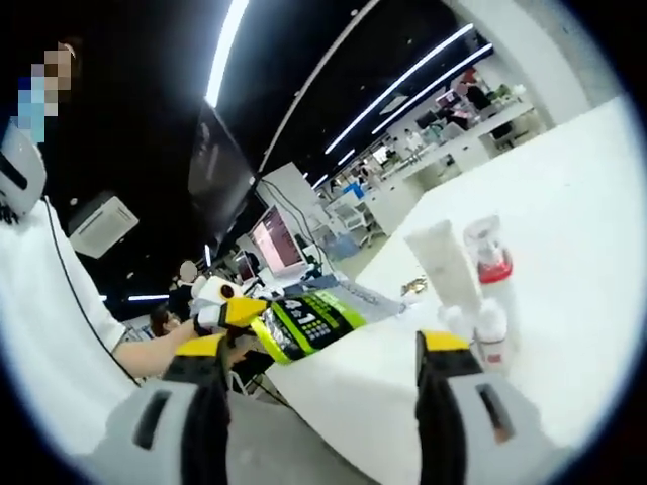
[request] From the point at 494,228, how far is the red collar at 489,265 in cm? Return JSON.
[reply] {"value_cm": 3.4}
[request] Between the red collar at 489,265 and the point at 365,253, which is at greater depth? Return JSON.
[reply] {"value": "point at 365,253"}
[request] depth check: the point at 280,164 beyond the point at 418,298? Return JSON.
[reply] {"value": true}
[request] what is distance of the point at 485,360 to the camera
Answer in cm. Return JSON.
[reply] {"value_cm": 13.9}
